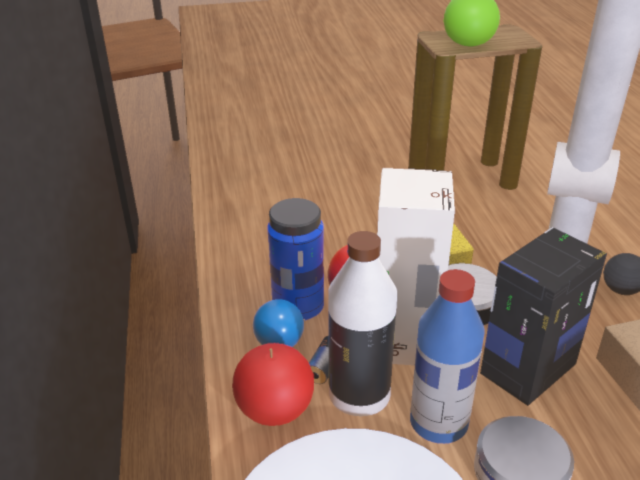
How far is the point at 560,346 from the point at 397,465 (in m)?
0.205

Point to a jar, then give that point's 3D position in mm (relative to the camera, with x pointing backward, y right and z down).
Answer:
(297,254), at (-768, -24, 16)

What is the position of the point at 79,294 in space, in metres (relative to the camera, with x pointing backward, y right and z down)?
(-1.276, -0.432, 0.098)

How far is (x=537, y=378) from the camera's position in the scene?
27.78 inches

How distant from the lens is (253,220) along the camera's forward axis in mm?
1006

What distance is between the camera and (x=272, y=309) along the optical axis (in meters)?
0.765

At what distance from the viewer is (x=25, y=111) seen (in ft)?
3.412

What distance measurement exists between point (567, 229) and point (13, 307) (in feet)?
2.213

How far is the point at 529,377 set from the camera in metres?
0.704

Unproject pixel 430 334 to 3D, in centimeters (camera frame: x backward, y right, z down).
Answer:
(-62.2, 9.7, 8.3)

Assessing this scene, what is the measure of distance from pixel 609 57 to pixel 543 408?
1.159 feet

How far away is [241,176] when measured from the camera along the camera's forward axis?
1106 millimetres

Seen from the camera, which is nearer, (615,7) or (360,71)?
(615,7)

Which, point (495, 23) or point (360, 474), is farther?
point (495, 23)

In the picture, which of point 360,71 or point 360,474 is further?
point 360,71

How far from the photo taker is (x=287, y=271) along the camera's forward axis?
78.3cm

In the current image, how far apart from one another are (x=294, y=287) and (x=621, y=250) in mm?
453

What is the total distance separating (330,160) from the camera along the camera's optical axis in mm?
1145
